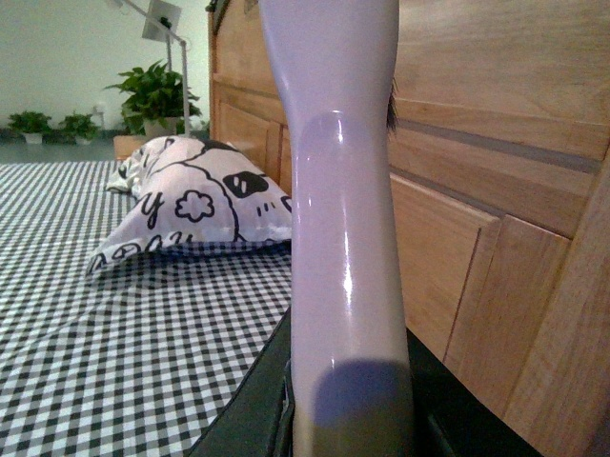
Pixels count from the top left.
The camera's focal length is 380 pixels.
distance from camera to the surface at x=120, y=183 - 104.4 cm.
nearer to lens (the pale plastic handle @ x=338, y=190 / the surface at x=51, y=391) - The pale plastic handle @ x=338, y=190.
the surface at x=110, y=168 to the surface at x=285, y=27 depth separation - 116.6 cm.
